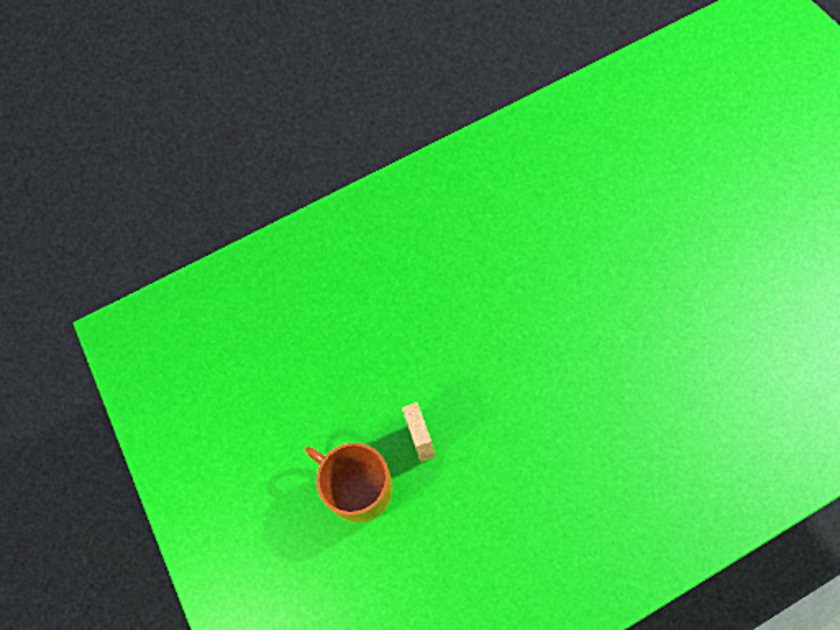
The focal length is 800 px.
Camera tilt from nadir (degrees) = 25
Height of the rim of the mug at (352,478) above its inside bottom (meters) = 0.08
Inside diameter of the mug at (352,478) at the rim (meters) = 0.09
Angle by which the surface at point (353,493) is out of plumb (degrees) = 90
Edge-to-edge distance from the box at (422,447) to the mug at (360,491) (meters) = 0.05
